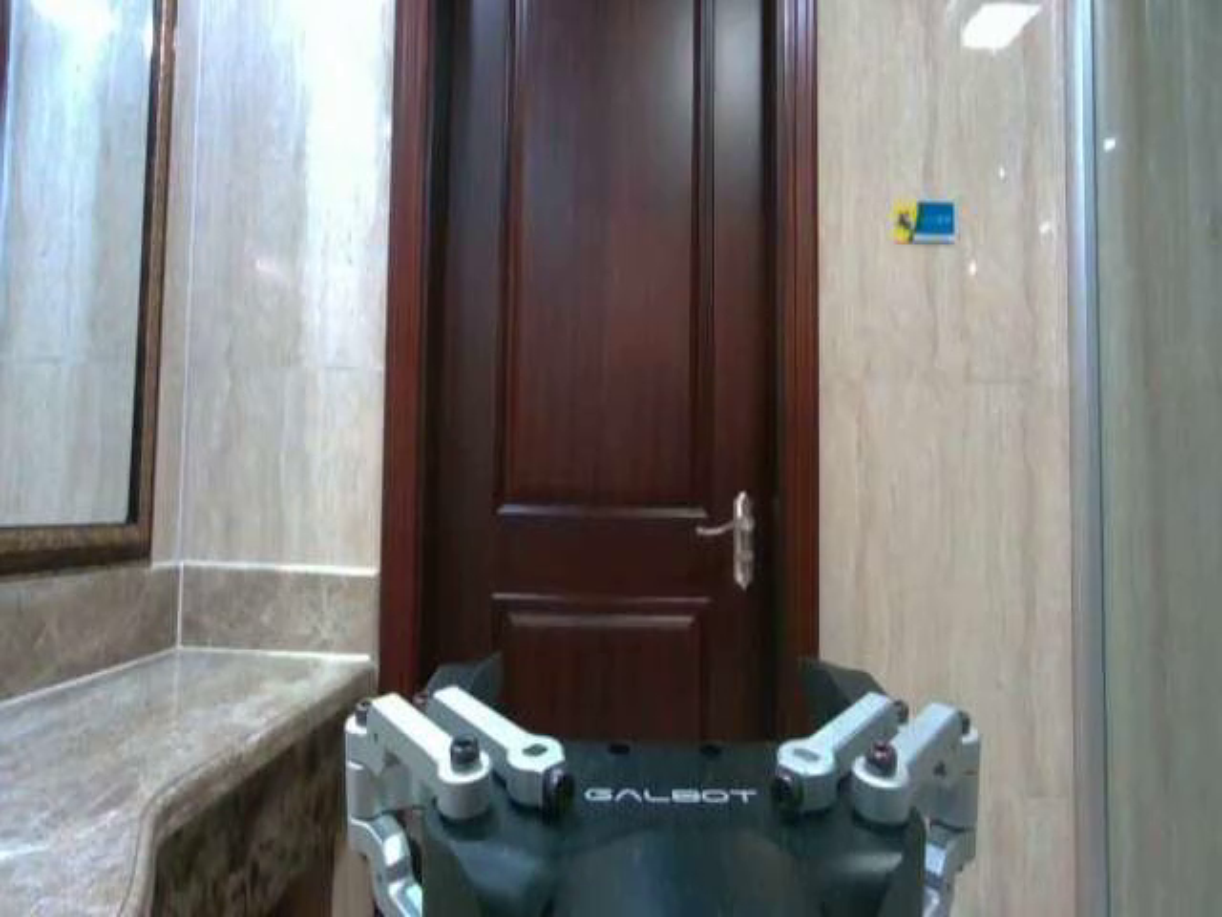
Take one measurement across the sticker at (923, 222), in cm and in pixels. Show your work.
Real span ≈ 12.2 cm
Edges: (894, 222), (955, 222)
Apparent span = 955 - 894 = 61 px
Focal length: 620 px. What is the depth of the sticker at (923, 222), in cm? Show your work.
Distance from the camera = focal length × real span / apparent span = 620 × 12.2 / 61 = 124.0 cm
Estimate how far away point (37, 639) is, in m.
0.831
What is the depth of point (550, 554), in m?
1.245
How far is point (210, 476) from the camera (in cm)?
113.2
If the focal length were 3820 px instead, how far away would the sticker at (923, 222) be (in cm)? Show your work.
Distance from the camera = focal length × real span / apparent span = 3820 × 12.2 / 61 = 764.0 cm
